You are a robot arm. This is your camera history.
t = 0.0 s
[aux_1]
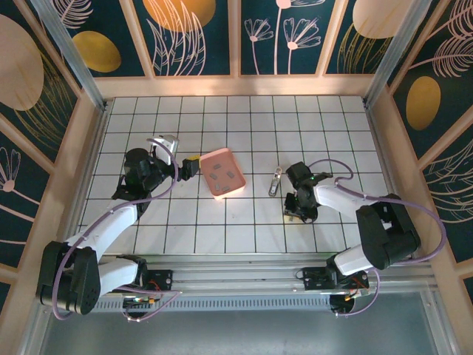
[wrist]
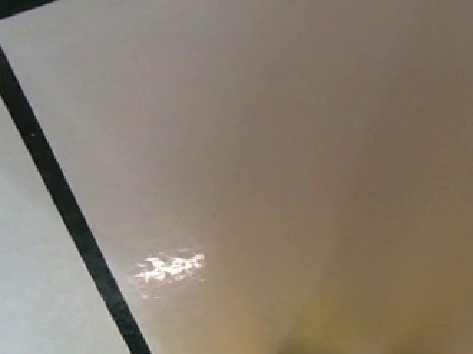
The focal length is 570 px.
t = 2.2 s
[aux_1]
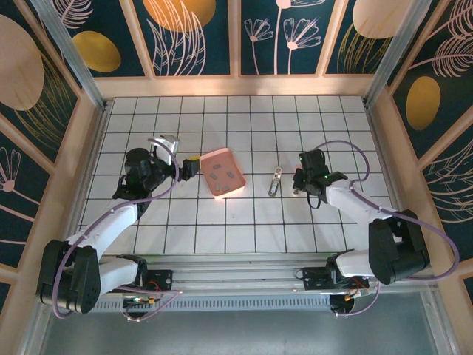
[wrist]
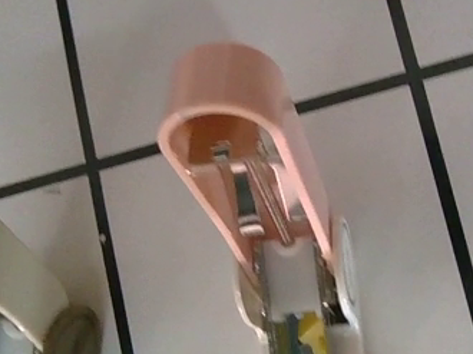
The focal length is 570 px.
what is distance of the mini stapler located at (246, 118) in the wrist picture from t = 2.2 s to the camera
about 9.8 cm
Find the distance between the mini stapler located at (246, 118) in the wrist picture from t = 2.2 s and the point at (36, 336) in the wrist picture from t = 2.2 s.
about 8.7 cm
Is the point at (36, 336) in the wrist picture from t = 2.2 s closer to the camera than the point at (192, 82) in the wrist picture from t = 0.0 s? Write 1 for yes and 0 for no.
0
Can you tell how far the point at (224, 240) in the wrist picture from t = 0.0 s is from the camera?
about 8.7 cm
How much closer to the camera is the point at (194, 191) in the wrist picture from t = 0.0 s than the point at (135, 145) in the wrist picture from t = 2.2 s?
9.2 cm
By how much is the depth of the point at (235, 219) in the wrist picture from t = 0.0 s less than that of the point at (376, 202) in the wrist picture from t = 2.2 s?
6.8 cm
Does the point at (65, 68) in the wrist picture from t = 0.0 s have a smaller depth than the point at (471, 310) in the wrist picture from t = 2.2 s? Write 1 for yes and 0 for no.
1
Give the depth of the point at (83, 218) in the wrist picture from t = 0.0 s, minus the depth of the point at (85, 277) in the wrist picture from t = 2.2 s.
-8.4 cm
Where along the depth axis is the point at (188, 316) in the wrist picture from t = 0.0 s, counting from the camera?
about 9.5 cm
